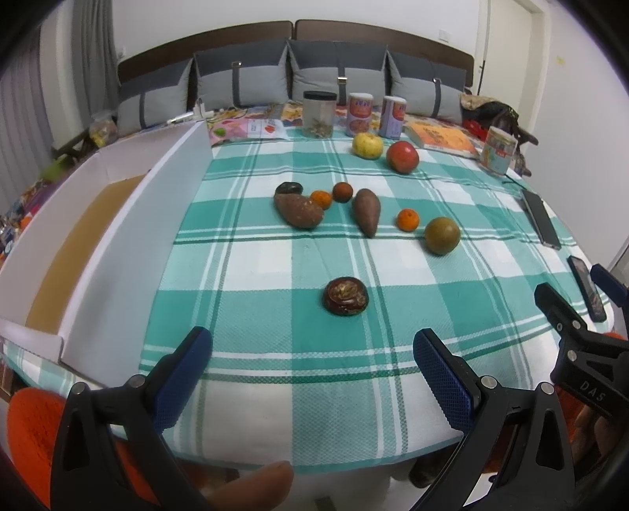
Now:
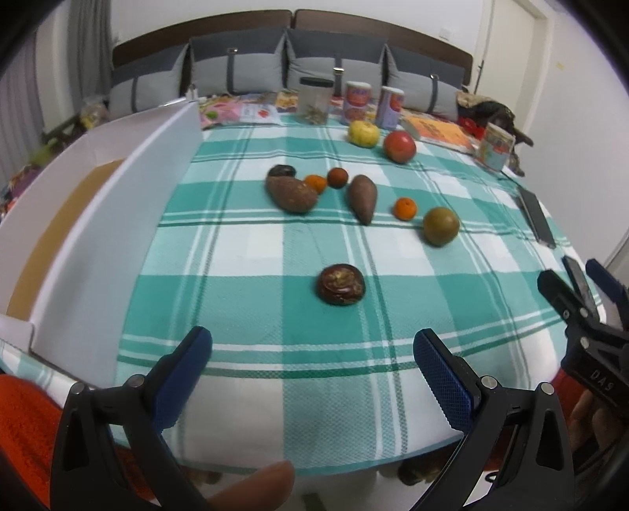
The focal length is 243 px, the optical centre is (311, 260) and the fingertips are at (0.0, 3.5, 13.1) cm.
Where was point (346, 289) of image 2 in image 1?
[350, 301]
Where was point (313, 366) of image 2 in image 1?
[319, 372]
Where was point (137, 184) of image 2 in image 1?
[153, 205]
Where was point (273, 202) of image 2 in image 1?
[281, 218]
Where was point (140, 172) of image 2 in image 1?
[154, 194]
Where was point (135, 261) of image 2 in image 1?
[154, 277]
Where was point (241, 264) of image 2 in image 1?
[253, 279]
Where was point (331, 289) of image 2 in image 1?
[336, 301]
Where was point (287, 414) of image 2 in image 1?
[296, 415]
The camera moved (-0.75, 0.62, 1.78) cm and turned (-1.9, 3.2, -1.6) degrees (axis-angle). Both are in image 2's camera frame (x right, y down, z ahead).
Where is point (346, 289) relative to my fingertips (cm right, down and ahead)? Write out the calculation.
Same point in image 1: (350, 301)
Lens distortion: small
Corrected for the turn = (350, 301) rotated by (1.9, -3.2, 1.6) degrees = (335, 293)
Disparity in x = 335 - 346 = -11 px
Pixels from centre = 335 - 311 = 24 px
Depth = (focal length × move right - pixels from centre × move ahead) / disparity = (243 × (-0.75) - 24 × 1.78) / (-11) = (-182.25 - 42.72) / (-11) = -224.97 / (-11) = 20.5 cm
Right of the camera = (x - centre x) × depth / focal length = (346 - 311) × 20.5 / 243 = 3.0 cm
Down from the camera = (y - centre y) × depth / focal length = (289 - 260) × 20.5 / 243 = 2.4 cm
Offset = (right, down, depth) - fingertips = (3.0, 2.4, 20.5) - (0.0, 3.5, 13.1) = (3.0, -1.1, 7.4) cm
Between the fingers? no
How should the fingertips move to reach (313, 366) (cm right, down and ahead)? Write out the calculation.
Same point in image 1: (319, 372)
Lens distortion: too large to triangulate
Depth by eye ≈ 17.9 cm
Right of the camera ≈ 0.1 cm
Down from the camera ≈ 8.4 cm
Offset = (right, down, depth) - fingertips = (0.1, 8.4, 17.9) - (0.0, 3.5, 13.1) = (0.1, 4.9, 4.8) cm
Between the fingers? no
